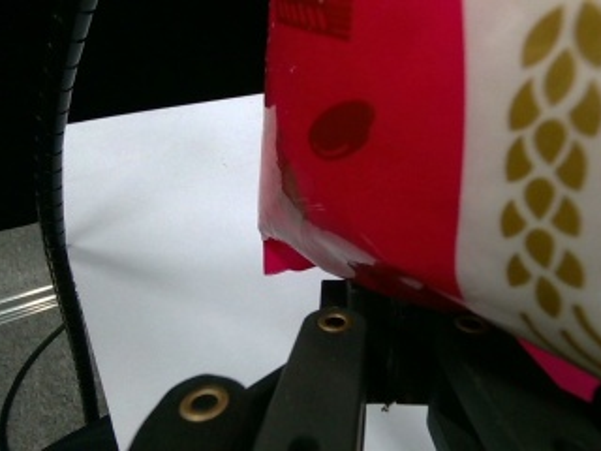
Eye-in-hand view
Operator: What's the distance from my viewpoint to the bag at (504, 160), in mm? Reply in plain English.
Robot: The camera is separated from the bag at (504, 160) by 48 mm.
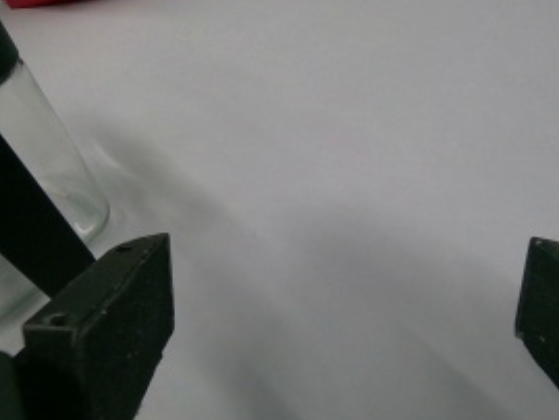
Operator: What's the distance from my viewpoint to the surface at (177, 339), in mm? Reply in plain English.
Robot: The camera is separated from the surface at (177, 339) by 142 mm.
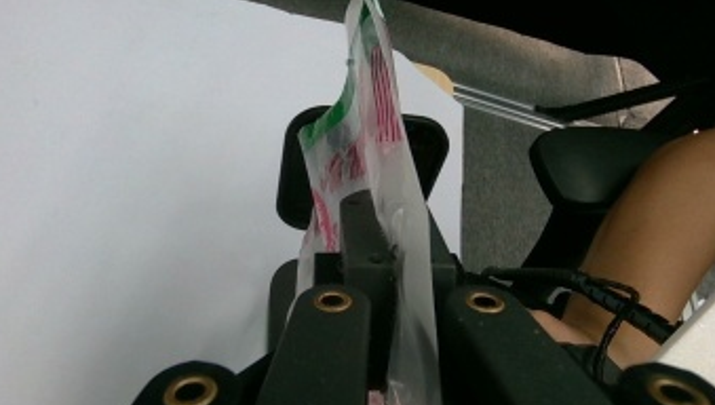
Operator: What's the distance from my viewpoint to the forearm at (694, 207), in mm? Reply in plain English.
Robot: The camera is separated from the forearm at (694, 207) by 301 mm.
